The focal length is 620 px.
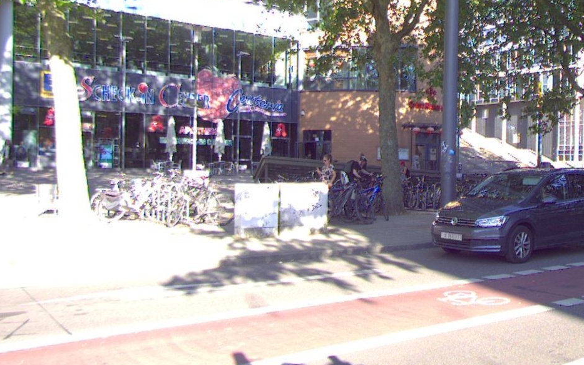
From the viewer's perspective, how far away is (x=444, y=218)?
1088cm

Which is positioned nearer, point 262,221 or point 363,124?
point 262,221

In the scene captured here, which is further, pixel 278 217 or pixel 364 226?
pixel 364 226

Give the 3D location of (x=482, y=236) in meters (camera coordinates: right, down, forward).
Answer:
(3.22, 0.89, 10.16)

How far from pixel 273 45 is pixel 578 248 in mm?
12682

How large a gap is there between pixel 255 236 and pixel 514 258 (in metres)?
4.89

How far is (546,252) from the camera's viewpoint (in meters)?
11.1

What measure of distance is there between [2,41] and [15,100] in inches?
128

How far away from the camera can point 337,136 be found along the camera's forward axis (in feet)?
149

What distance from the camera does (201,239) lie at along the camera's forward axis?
11.7 metres

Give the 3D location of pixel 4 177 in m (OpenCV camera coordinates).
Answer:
(-12.85, -0.23, 30.68)

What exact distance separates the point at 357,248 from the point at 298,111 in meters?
36.1

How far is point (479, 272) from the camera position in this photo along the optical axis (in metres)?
9.20

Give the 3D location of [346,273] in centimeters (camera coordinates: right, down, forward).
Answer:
(81, 128, 908)

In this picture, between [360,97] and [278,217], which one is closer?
[278,217]

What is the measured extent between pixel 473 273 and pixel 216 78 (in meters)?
36.7

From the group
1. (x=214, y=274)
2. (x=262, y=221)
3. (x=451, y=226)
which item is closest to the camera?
(x=214, y=274)

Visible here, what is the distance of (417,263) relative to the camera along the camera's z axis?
33.0ft

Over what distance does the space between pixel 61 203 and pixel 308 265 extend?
6535 millimetres

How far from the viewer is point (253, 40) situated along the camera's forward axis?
4496 centimetres

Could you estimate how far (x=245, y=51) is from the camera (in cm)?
4249

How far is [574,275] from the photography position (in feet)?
28.3

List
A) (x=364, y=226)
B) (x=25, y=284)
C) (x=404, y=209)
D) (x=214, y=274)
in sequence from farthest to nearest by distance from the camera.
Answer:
(x=404, y=209), (x=364, y=226), (x=214, y=274), (x=25, y=284)
